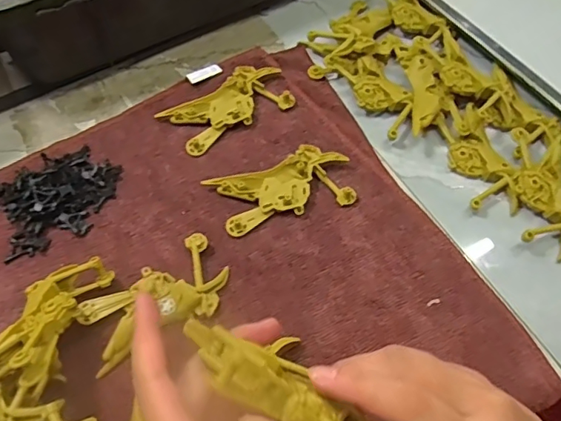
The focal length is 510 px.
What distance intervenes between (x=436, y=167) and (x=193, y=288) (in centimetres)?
21.2

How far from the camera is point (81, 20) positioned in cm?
39.7

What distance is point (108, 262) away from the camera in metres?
0.357

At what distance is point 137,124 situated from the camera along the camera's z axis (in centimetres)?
41.2

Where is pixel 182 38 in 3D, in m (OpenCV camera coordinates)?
(-0.092, -0.162, 0.479)

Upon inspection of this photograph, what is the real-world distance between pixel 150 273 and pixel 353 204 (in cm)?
15.4

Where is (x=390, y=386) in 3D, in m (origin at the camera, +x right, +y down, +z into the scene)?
(0.046, 0.074, 0.220)

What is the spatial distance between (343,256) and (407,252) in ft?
0.148

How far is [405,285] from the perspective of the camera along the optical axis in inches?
14.00

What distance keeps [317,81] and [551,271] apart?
0.753ft

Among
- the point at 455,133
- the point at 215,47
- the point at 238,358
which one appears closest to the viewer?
the point at 238,358

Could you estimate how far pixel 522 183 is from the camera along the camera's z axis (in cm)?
38.6

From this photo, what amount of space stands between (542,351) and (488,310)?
41 mm

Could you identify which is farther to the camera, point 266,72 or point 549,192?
point 266,72

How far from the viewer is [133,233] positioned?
36.9 cm

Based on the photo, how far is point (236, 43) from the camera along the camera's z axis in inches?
18.44

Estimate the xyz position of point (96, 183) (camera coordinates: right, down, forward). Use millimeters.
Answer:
(-139, -20, 380)

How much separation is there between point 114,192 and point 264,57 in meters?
0.174

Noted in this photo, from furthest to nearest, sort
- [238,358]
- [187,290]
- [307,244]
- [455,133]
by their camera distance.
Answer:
[455,133] > [307,244] > [187,290] > [238,358]

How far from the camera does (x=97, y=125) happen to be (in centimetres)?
41.1

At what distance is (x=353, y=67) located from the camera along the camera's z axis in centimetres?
44.1

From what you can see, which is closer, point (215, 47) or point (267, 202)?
point (267, 202)

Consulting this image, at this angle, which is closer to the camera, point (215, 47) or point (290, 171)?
point (290, 171)
